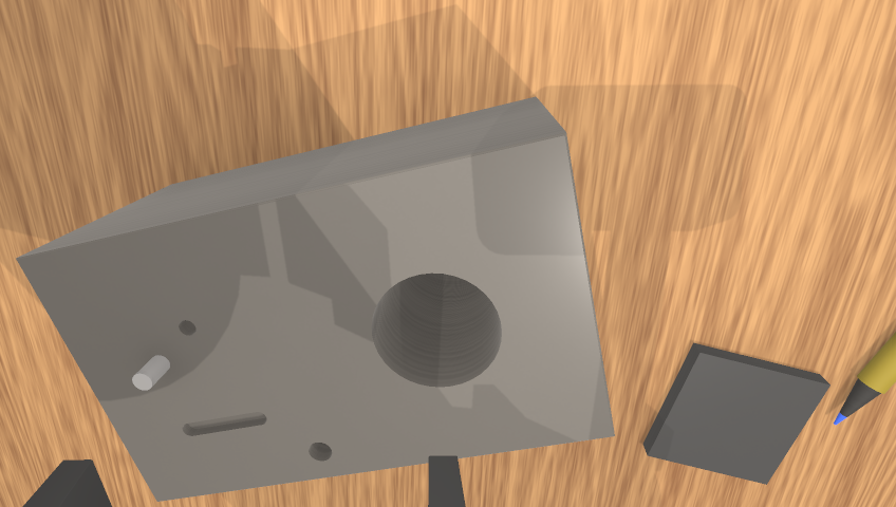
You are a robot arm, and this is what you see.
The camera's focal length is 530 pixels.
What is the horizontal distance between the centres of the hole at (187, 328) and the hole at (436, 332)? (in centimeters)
6.6 cm.
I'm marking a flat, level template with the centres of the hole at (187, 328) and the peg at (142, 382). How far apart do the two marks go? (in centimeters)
1.5 cm.
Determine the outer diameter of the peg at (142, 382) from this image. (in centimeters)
0.5 cm.
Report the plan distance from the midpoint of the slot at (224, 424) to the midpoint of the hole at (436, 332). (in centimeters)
6.9 cm.
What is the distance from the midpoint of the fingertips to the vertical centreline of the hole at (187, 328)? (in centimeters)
3.8 cm.
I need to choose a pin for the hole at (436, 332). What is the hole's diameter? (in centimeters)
3.3 cm.
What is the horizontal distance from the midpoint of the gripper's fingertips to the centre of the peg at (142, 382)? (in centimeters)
4.7 cm.
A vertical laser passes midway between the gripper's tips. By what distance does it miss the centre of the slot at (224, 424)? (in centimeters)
4.1 cm.
